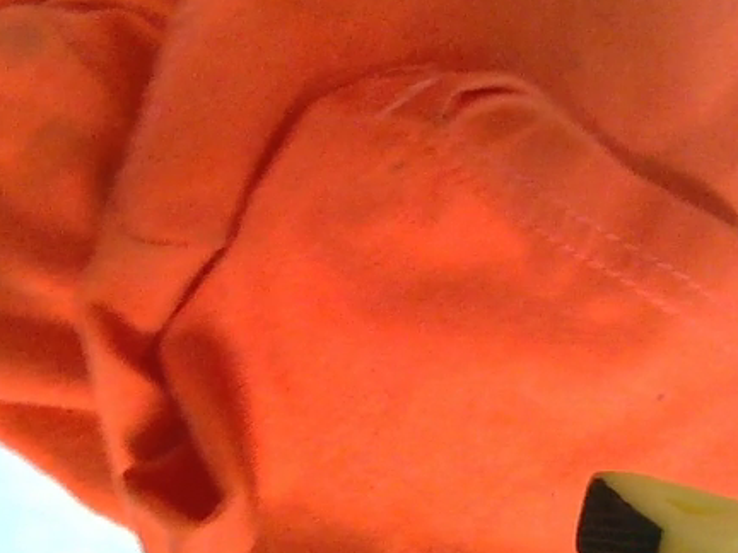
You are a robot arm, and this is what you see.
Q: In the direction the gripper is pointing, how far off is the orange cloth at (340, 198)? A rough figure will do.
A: around 2 inches
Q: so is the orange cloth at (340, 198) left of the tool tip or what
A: no
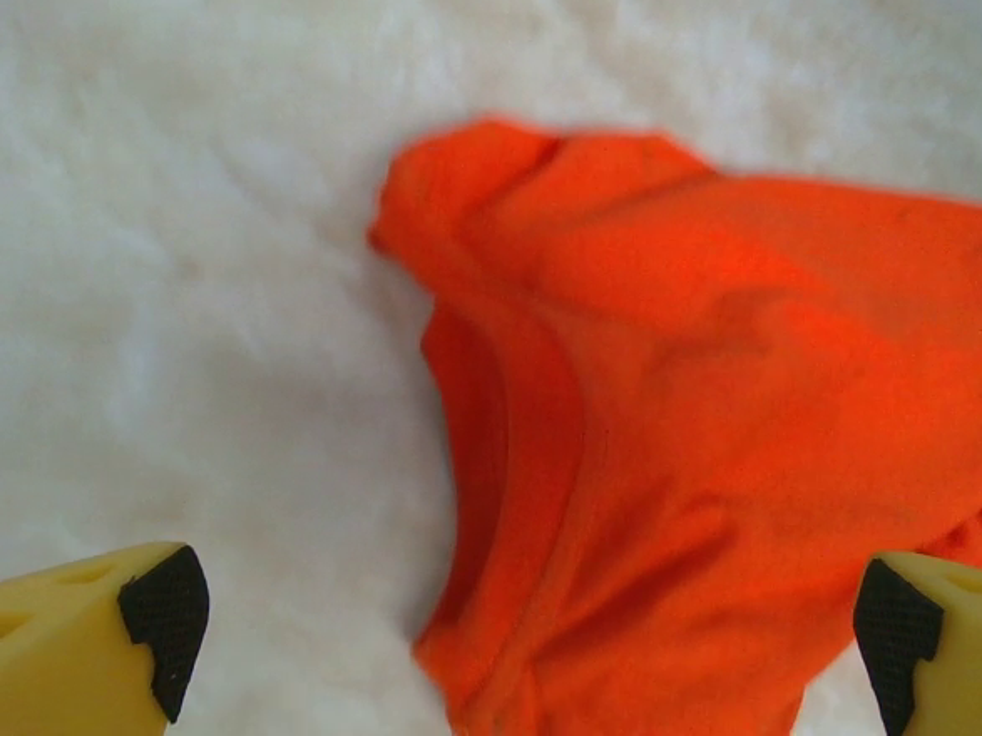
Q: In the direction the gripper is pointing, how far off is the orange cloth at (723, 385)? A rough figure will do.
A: around 5 inches
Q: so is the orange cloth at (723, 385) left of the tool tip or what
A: no
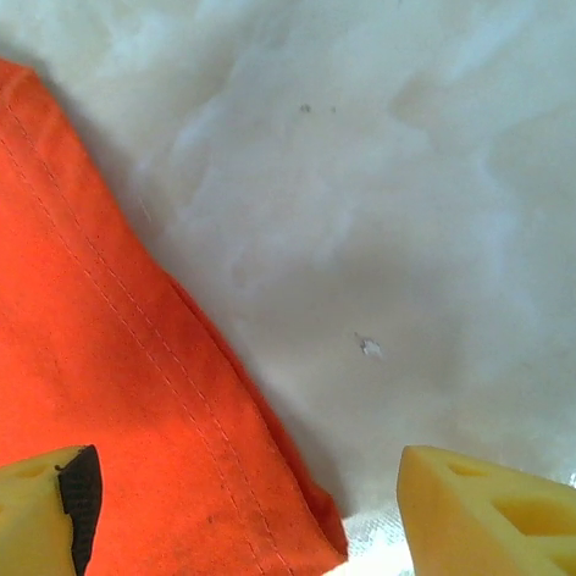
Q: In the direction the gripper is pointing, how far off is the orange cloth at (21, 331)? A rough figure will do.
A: around 2 inches
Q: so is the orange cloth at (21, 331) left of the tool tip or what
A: yes
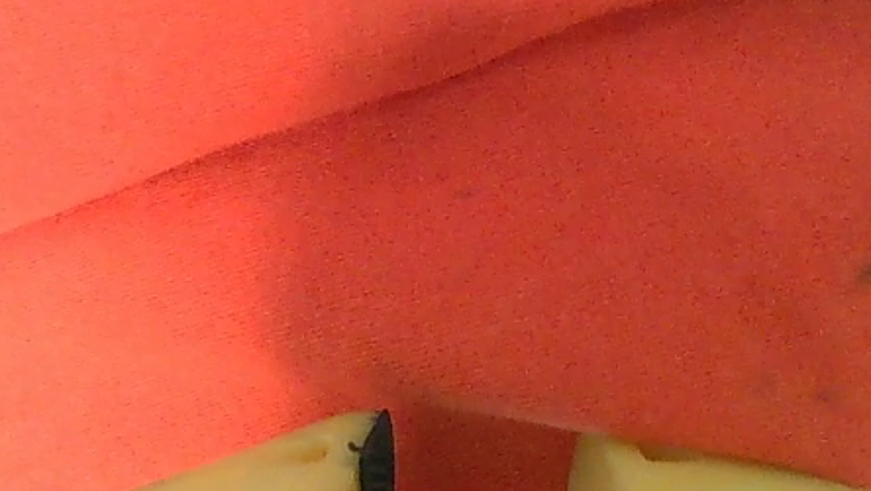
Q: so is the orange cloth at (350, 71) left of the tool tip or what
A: yes
